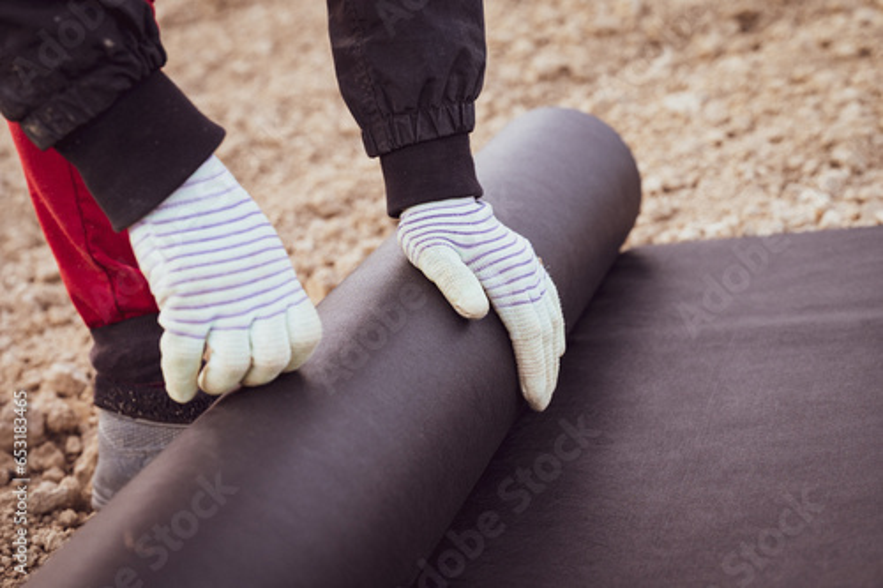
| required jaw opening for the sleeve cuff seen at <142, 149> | 83 millimetres. |
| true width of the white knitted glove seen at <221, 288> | 86 millimetres. |
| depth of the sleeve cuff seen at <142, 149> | 765 millimetres. |
